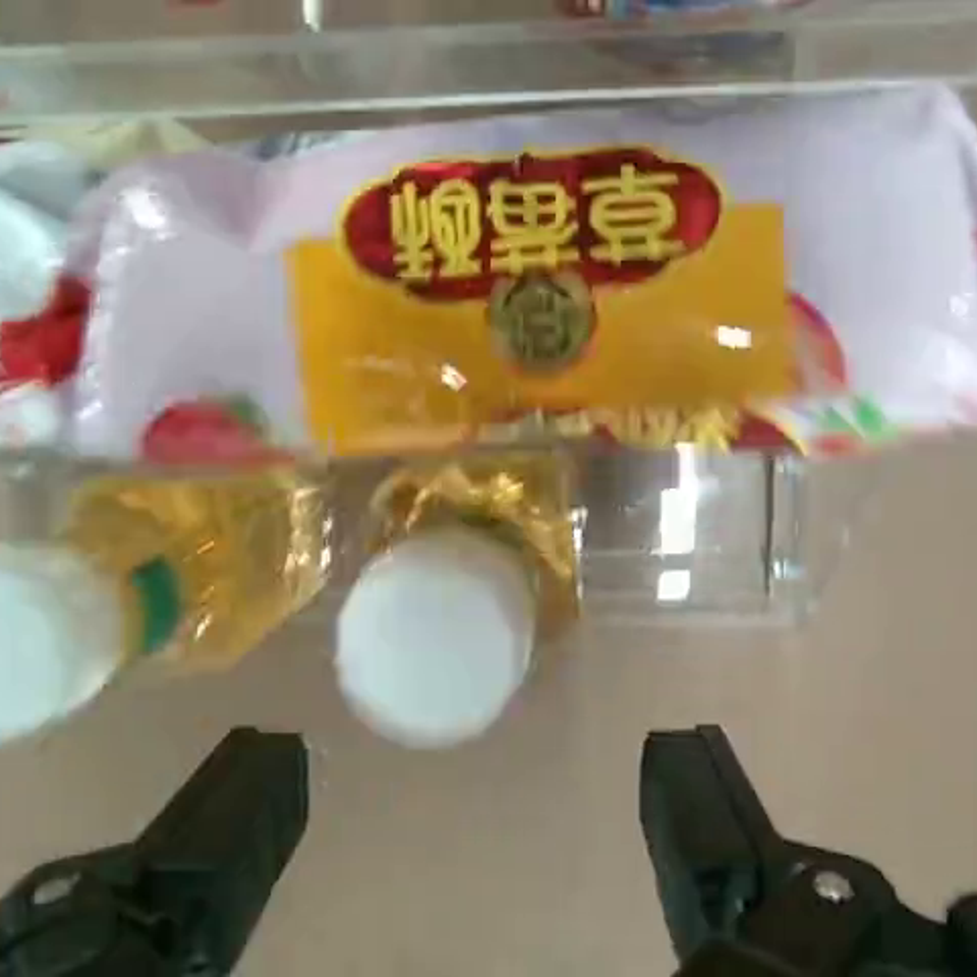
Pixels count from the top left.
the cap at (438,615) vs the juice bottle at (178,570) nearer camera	the cap
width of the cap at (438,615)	39 mm
